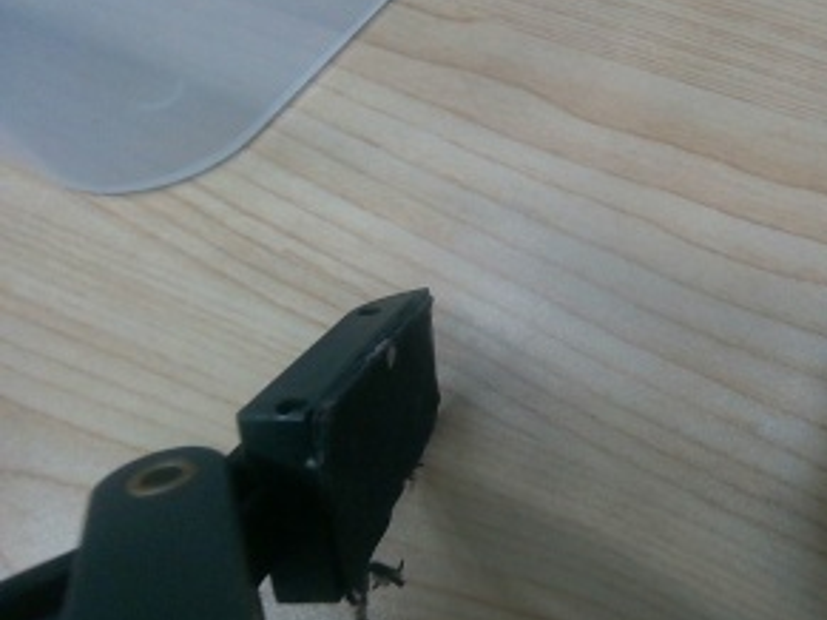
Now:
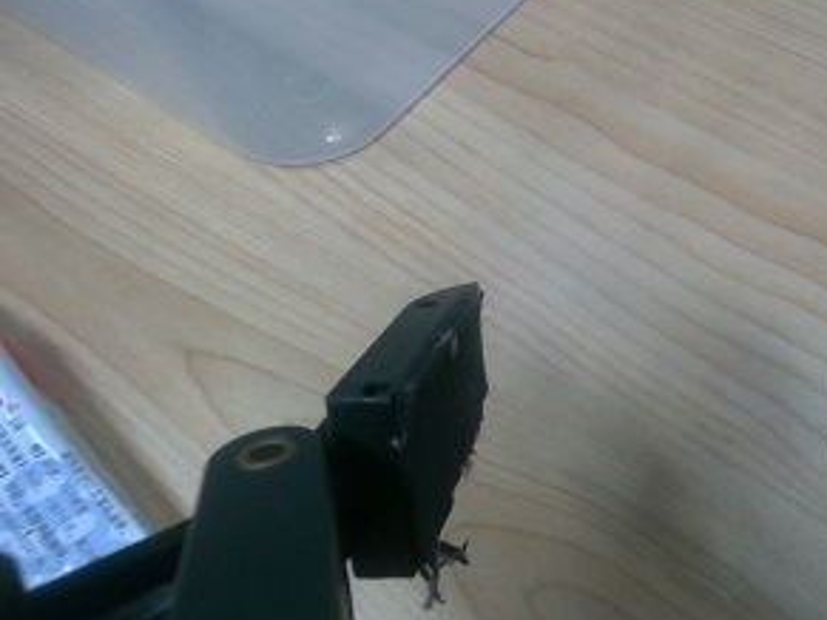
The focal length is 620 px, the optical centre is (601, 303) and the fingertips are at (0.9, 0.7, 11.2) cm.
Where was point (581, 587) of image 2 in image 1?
out of view
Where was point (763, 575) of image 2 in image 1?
out of view
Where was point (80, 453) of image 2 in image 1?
out of view
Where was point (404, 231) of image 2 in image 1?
[287, 260]
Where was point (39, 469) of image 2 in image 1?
out of view
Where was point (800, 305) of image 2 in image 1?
out of view
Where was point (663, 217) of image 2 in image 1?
[639, 195]
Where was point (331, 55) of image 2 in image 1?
[187, 50]
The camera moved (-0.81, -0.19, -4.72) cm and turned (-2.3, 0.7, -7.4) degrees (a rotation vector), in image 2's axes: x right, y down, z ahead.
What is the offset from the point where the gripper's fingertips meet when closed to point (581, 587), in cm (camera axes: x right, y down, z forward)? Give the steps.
Same point in image 1: out of view, so can't triangulate
Depth: about 13.0 cm
Right of the camera = (x - centre x) * depth / focal length = (581 - 601) * 13.0 / 620 = -0.4 cm
Down from the camera = (y - centre y) * depth / focal length = (587 - 303) * 13.0 / 620 = 6.0 cm
From the fingertips = (right, down, depth) - fingertips = (-0.4, 6.0, 13.0) - (0.9, 0.7, 11.2) = (-1.3, 5.3, 1.8) cm
Is that point where the fingertips would close? no
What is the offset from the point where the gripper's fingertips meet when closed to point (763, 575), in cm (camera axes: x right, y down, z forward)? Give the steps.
Same point in image 1: out of view, so can't triangulate
Depth: about 13.3 cm
Right of the camera = (x - centre x) * depth / focal length = (763 - 601) * 13.3 / 620 = 3.5 cm
Down from the camera = (y - centre y) * depth / focal length = (575 - 303) * 13.3 / 620 = 5.8 cm
From the fingertips = (right, down, depth) - fingertips = (3.5, 5.8, 13.3) - (0.9, 0.7, 11.2) = (2.6, 5.1, 2.1) cm
Is that point where the fingertips would close? no
